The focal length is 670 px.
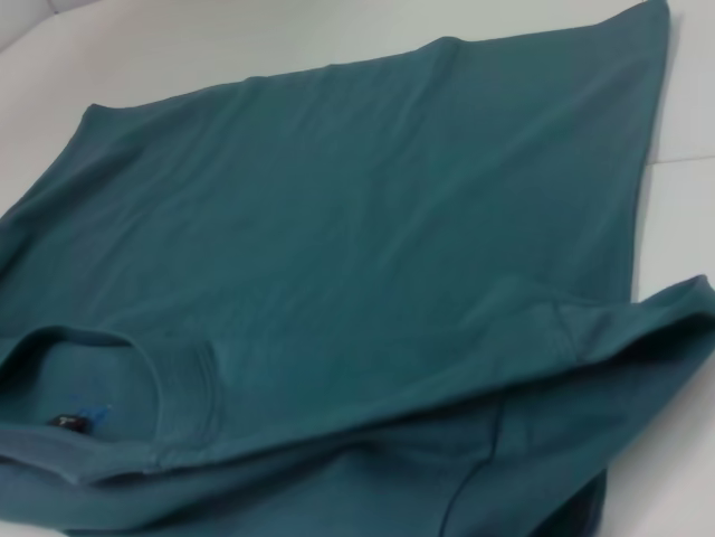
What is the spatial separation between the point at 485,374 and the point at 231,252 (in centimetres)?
20.2

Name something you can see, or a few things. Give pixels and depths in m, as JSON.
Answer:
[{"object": "label", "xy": [67, 423], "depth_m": 0.346}, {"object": "shirt", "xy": [336, 224], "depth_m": 0.402}]

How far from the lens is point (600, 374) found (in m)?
0.262

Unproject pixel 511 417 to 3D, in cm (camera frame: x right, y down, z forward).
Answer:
(5.7, 5.6, 26.1)

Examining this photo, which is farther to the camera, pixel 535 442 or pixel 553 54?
pixel 553 54

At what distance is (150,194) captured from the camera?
0.520 metres

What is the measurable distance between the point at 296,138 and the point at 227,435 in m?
0.268

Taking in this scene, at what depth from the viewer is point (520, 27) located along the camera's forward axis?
524 millimetres

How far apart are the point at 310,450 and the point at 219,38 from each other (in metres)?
0.596

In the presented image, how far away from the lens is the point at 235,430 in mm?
304

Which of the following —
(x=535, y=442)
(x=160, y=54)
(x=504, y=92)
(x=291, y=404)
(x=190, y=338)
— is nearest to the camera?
(x=535, y=442)

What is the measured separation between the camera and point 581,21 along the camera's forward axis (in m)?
0.498

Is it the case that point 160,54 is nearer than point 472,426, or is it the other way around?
point 472,426

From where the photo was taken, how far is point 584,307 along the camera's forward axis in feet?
0.933

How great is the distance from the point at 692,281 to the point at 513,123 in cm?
18.3

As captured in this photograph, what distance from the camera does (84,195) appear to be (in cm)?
56.4

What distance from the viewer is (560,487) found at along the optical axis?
9.28 inches

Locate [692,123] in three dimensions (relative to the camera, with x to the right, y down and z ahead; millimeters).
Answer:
(177, -80, 368)
